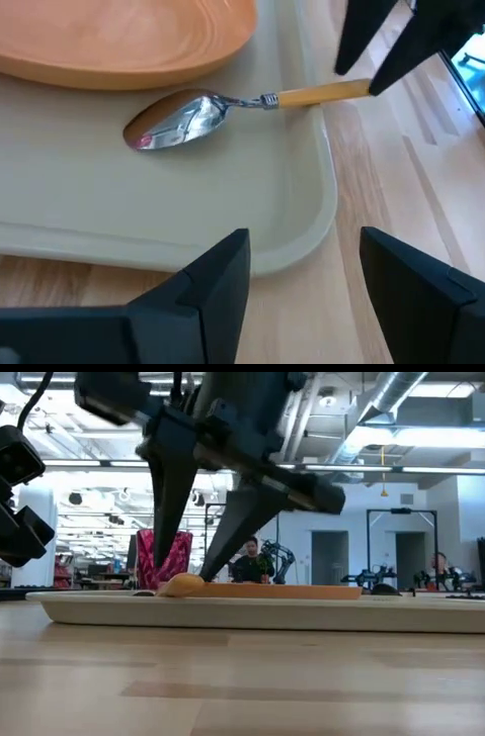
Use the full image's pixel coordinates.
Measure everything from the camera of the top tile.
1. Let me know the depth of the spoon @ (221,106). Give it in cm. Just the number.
20.7
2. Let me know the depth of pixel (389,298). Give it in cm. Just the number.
8.1
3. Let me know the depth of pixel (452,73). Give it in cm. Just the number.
43.6
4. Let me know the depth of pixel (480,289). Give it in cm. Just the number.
5.9
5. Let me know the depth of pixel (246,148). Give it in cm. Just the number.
22.5
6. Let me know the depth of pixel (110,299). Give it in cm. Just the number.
14.7
